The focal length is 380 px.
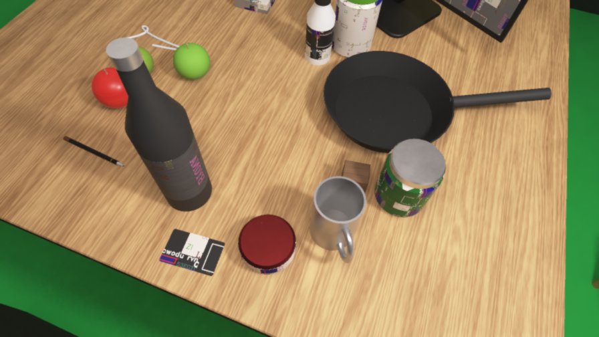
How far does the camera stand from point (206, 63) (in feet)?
2.380

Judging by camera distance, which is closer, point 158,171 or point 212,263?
point 158,171

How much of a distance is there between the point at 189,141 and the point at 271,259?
0.655 feet

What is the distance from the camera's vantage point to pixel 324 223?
50.6 cm

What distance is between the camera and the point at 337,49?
31.31 inches

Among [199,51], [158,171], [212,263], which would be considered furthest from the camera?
[199,51]

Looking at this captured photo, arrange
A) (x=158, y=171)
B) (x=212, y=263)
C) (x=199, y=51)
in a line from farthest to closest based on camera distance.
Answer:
(x=199, y=51) > (x=212, y=263) > (x=158, y=171)

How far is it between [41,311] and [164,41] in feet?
3.191

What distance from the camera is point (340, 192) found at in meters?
0.559

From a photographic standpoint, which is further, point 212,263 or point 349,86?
point 349,86

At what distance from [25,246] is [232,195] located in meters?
1.090

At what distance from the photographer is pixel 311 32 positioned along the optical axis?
0.724 meters

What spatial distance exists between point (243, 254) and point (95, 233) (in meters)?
0.240

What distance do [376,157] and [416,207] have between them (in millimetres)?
131

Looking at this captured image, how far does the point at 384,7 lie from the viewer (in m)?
0.879

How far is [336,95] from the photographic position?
73.5 centimetres

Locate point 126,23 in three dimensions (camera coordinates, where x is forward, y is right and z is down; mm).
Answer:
(836, -386, -322)

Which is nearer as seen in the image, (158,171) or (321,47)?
(158,171)

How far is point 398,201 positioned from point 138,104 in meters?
0.382

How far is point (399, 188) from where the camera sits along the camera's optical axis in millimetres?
543

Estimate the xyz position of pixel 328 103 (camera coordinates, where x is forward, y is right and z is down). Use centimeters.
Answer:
(68.8, 5.3, -11.8)

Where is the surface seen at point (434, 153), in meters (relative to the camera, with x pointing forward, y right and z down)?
(0.548, 0.196, -0.022)

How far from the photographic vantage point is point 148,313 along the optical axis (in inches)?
47.03
